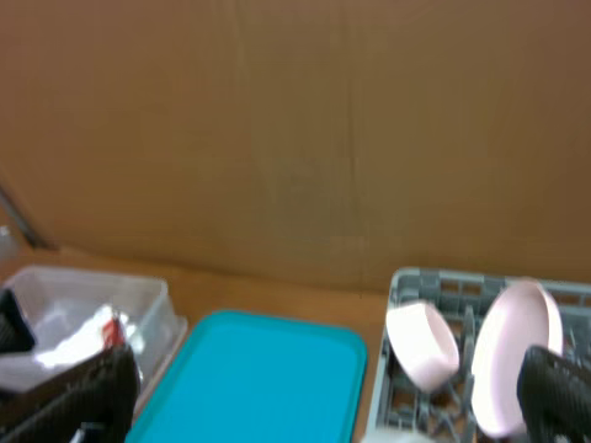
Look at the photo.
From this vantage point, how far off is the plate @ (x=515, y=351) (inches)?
18.9 in
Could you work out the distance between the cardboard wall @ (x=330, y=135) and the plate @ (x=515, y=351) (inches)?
14.7 in
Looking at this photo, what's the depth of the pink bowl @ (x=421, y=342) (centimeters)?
49.0 cm
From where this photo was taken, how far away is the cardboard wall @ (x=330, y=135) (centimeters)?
56.8 cm
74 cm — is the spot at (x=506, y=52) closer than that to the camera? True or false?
True
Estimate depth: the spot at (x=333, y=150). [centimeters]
58.0 cm
